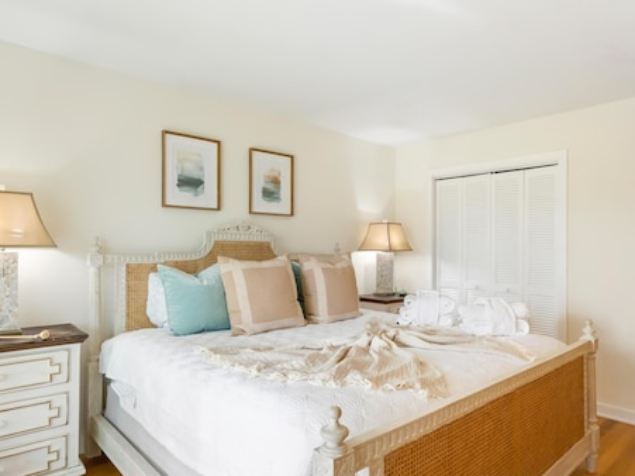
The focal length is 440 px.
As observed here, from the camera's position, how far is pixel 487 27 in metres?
2.20

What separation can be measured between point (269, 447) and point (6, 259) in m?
1.86

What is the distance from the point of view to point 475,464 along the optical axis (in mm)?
1496

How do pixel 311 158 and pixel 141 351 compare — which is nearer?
pixel 141 351

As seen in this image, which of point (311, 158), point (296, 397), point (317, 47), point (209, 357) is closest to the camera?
point (296, 397)

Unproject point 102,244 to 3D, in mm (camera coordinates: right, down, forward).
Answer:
(-1335, 42, 2784)

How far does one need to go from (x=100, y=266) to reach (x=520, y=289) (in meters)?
3.25

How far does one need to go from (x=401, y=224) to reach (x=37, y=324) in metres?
3.32

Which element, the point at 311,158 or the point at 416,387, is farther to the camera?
the point at 311,158

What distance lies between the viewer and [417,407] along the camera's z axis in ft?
4.76

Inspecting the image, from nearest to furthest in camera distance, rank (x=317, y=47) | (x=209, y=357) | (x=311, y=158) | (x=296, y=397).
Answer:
(x=296, y=397)
(x=209, y=357)
(x=317, y=47)
(x=311, y=158)

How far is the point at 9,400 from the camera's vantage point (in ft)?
6.92

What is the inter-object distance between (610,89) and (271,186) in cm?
256

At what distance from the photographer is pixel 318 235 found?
13.2 ft

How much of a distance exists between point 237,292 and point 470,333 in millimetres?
1384

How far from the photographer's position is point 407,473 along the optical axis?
125cm

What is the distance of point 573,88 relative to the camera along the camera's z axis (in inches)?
117

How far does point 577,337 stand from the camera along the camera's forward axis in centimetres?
340

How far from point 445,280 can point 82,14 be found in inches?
140

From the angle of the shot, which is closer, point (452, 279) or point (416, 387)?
point (416, 387)

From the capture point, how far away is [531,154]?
3678 mm

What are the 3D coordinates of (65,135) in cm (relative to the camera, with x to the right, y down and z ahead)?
(-149, -60, 268)

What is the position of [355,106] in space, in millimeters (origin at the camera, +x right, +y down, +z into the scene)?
(300, -1018, 3424)
